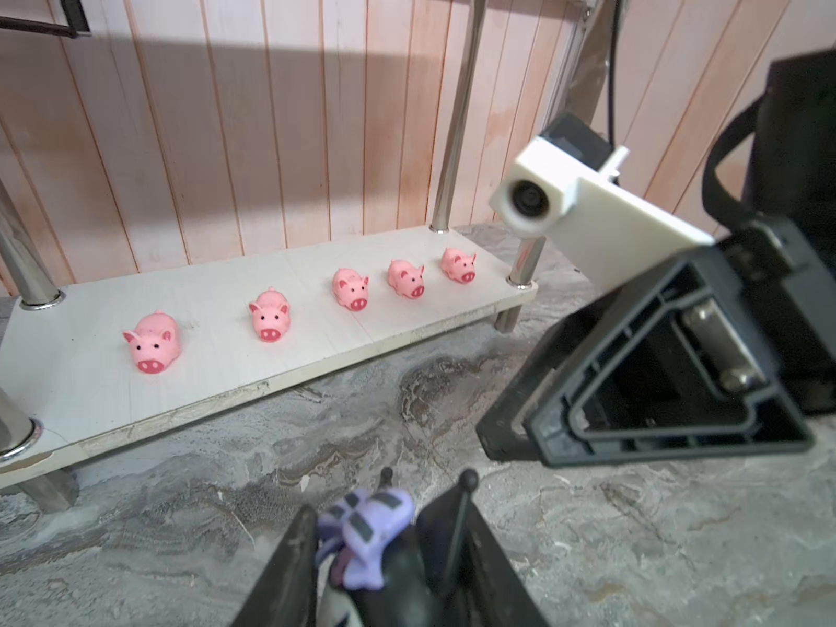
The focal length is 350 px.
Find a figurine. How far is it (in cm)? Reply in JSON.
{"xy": [155, 347], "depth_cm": 25.6}
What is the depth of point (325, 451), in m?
0.298
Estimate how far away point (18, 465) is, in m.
0.204
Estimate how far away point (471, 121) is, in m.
0.635
